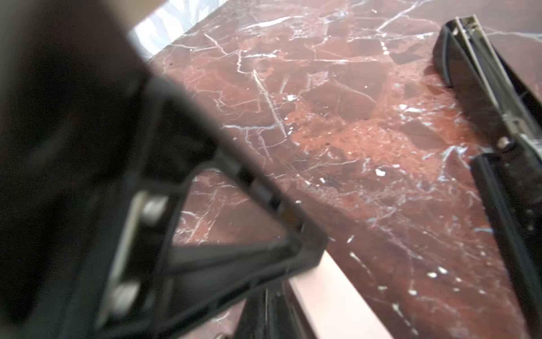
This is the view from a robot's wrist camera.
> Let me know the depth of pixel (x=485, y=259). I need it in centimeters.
~10.3 centimeters
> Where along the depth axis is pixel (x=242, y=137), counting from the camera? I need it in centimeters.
~20.4 centimeters
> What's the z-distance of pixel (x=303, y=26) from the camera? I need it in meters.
~0.313 meters
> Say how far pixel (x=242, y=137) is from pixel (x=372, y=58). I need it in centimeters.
~17.6 centimeters
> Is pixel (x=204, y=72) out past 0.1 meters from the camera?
yes
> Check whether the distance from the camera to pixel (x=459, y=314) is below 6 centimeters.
no
